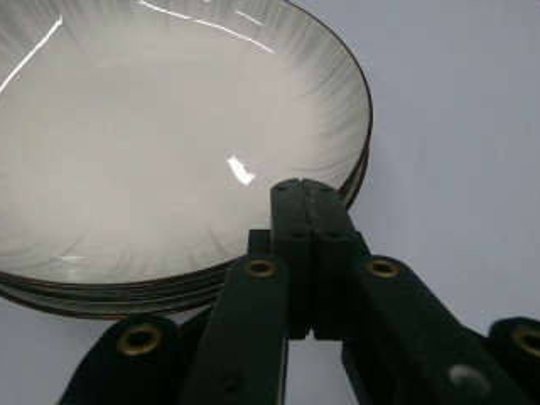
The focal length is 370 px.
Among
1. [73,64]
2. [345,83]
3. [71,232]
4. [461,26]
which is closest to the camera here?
[71,232]

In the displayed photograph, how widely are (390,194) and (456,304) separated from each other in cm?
5.7

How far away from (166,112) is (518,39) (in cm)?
27.0

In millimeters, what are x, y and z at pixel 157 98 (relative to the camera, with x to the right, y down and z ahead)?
(-61, -56, 198)

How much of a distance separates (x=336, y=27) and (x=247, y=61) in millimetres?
101

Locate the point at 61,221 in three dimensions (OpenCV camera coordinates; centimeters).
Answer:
(-8.7, 0.8, 15.4)

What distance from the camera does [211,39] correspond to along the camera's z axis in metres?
0.21

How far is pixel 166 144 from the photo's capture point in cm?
18.2

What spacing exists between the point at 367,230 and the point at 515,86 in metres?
0.17

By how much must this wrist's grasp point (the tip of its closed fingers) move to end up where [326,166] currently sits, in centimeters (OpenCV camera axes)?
(1.6, -2.3, 5.2)

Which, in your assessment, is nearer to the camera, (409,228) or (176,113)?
(409,228)

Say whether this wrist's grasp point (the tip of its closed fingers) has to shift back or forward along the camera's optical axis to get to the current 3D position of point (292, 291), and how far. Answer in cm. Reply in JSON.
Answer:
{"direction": "back", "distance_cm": 3.4}

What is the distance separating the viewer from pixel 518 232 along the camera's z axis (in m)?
0.17

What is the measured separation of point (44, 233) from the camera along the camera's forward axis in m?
0.14

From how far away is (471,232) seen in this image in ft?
0.55

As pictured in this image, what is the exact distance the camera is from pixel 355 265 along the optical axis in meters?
0.07

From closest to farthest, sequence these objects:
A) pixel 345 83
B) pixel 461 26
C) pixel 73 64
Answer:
pixel 345 83
pixel 73 64
pixel 461 26

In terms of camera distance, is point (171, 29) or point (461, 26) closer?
point (171, 29)

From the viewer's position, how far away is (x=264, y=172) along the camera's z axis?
0.579ft

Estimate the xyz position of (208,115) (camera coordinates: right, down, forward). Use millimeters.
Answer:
(-32, -46, 194)

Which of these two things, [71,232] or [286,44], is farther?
[286,44]

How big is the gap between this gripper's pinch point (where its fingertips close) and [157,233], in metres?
0.07

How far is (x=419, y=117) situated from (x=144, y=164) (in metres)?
0.16

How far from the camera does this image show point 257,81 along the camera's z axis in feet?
0.66

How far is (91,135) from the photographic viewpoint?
7.11 inches

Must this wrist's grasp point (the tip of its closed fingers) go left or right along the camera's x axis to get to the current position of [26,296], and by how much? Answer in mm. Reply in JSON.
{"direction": "left", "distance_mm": 75}

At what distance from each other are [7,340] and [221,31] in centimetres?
18.1
